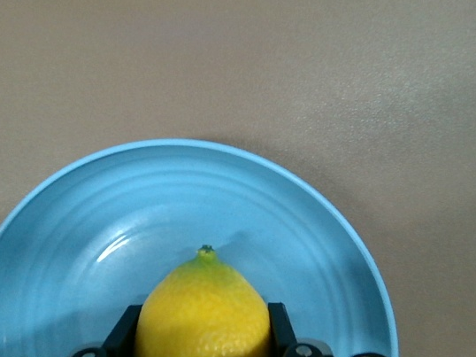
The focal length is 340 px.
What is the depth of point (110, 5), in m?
0.17
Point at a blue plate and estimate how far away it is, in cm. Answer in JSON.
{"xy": [89, 242], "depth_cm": 16.9}
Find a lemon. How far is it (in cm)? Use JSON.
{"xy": [202, 345], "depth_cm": 11.9}
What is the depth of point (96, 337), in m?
0.17
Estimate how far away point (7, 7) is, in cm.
17.6
